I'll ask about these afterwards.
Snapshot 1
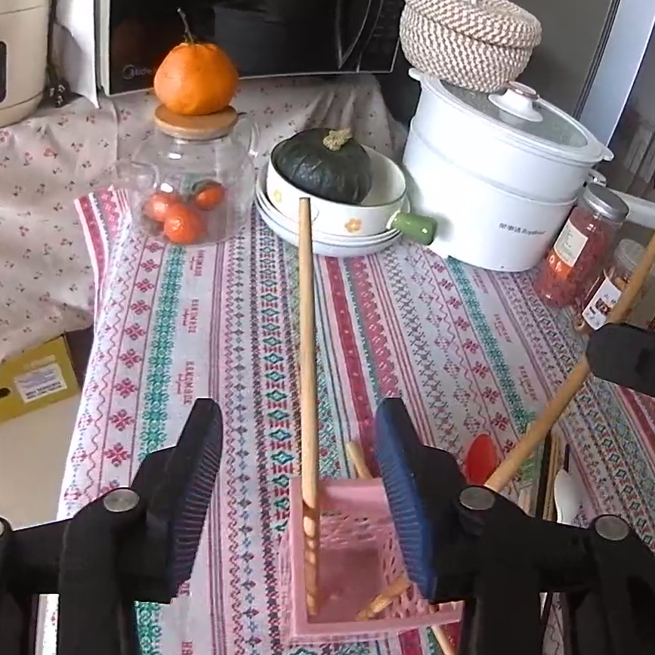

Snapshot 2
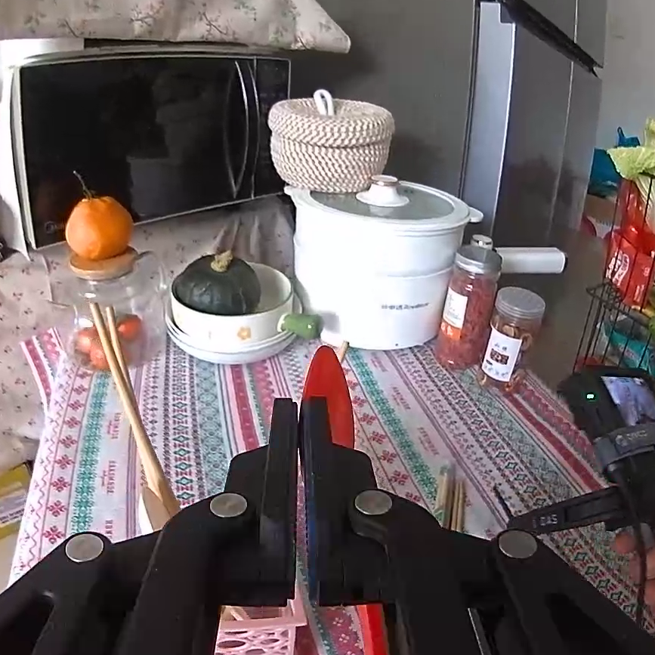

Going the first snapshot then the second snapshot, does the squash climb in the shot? no
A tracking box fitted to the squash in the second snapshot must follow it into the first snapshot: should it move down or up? up
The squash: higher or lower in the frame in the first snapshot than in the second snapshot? higher
